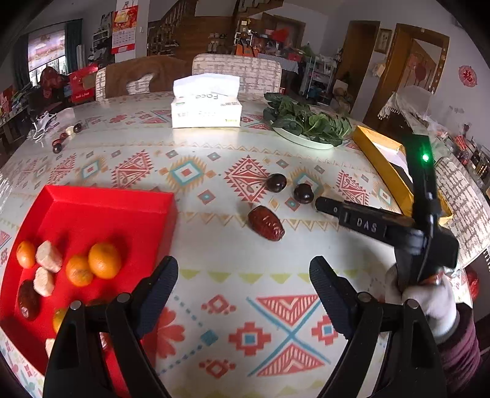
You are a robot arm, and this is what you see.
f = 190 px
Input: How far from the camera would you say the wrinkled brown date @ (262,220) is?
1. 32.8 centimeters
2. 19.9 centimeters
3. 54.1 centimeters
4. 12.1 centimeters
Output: 2
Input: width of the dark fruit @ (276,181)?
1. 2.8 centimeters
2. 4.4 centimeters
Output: 1
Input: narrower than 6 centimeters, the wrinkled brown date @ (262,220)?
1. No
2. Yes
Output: 2
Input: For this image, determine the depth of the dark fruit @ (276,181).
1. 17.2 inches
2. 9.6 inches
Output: 2
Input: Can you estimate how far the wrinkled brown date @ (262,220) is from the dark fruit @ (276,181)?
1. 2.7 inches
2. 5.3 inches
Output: 1
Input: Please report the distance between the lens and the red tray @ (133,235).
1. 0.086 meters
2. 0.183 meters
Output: 2
